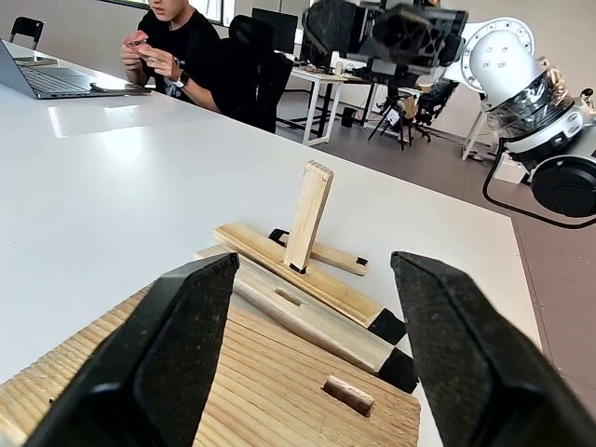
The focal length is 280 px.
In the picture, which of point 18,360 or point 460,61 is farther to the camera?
point 460,61

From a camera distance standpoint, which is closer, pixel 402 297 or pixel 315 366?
pixel 402 297

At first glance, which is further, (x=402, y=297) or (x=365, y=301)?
(x=365, y=301)

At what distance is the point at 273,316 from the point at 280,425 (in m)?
0.10

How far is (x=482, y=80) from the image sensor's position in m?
0.28

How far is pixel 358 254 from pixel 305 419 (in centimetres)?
23.2

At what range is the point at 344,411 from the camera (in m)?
0.18

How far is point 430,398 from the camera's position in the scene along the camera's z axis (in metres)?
0.07

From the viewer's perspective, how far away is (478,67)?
274 millimetres

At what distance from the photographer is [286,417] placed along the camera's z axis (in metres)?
0.17

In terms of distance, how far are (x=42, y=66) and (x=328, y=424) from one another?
121.3 centimetres

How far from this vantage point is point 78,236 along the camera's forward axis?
30.2 cm

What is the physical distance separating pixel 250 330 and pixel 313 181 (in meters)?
0.14

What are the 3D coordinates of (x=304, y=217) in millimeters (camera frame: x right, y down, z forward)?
(-1, -23, 267)

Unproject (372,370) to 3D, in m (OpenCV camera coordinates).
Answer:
(0.054, 0.104, 0.229)

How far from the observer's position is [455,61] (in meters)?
0.27

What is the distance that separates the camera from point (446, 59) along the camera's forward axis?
0.834 feet
